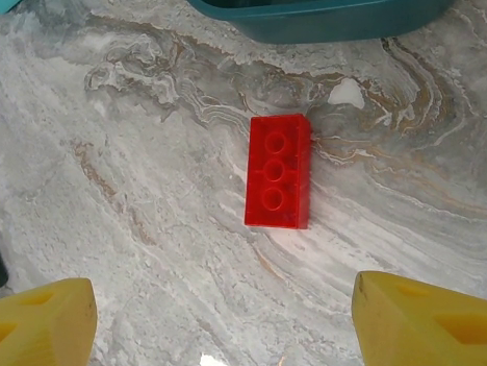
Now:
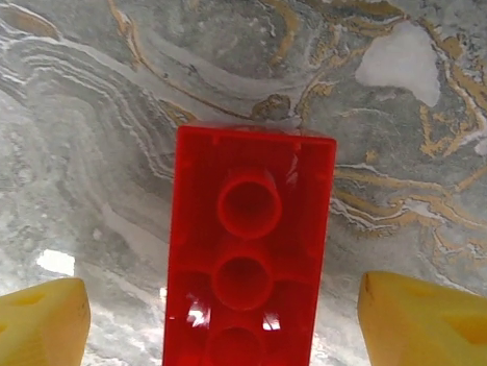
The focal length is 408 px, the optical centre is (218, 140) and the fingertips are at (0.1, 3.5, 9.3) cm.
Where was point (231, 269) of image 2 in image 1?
[270, 167]
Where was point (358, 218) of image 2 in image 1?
[335, 159]
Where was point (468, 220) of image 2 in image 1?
[386, 155]
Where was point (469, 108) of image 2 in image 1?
[378, 107]
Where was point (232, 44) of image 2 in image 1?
[280, 97]
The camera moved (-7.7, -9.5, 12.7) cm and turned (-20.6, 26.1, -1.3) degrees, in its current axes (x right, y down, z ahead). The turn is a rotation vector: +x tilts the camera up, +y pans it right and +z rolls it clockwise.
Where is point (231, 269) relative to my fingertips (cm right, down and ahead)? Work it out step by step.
Match in image 1: (270, 167)
Lens distortion: small
Without the rotation = (270, 167) rotated by (20.6, -26.1, 1.3) degrees = (76, 10)
Shift in y = 10 − 269 = -259 px
Pixels from centre = 10 − 140 = -130 px
Depth = (focal length × move down − pixels from centre × move ahead) ÷ shift = (408 × (-9.5) − (-130) × 12.7) ÷ (-259) = (-3876 − (-1651)) ÷ (-259) = -2225 ÷ (-259) = 8.6 cm
Right of the camera = (x − centre x) × depth ÷ focal length = (231 − 218) × 8.6 ÷ 408 = 0.3 cm
Down from the camera = (y − centre y) × depth ÷ focal length = (269 − 140) × 8.6 ÷ 408 = 2.7 cm
From the fingertips = (right, down, depth) − fingertips = (0.3, 2.7, 8.6) − (0.1, 3.5, 9.3) = (0.2, -0.8, -0.7) cm
Between the fingers? maybe
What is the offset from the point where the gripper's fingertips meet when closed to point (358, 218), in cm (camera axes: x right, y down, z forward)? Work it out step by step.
Match in image 1: (335, 159)
Lens distortion: small
Without the rotation = (335, 159) rotated by (20.6, -26.1, 1.3) degrees = (146, 7)
Shift in x = 146 − 358 = -212 px
Pixels from centre = 146 − 218 = -72 px
Depth = (focal length × move right − pixels from centre × move ahead) ÷ shift = (408 × (-7.7) − (-72) × 12.7) ÷ (-212) = (-3141.6 − (-914.4)) ÷ (-212) = -2227.2 ÷ (-212) = 10.5 cm
Right of the camera = (x − centre x) × depth ÷ focal length = (358 − 218) × 10.5 ÷ 408 = 3.6 cm
Down from the camera = (y − centre y) × depth ÷ focal length = (218 − 140) × 10.5 ÷ 408 = 2.0 cm
From the fingertips = (right, down, depth) − fingertips = (3.6, 2.0, 10.5) − (0.1, 3.5, 9.3) = (3.5, -1.5, 1.2) cm
Between the fingers? no
